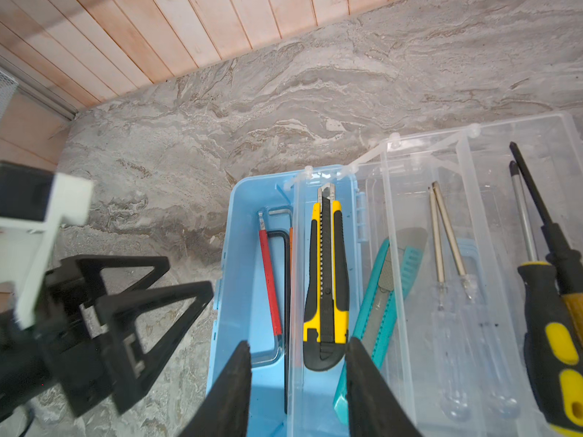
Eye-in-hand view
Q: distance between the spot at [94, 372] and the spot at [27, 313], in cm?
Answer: 5.1
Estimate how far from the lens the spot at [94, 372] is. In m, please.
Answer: 0.156
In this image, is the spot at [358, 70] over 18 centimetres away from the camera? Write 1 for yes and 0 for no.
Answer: 1
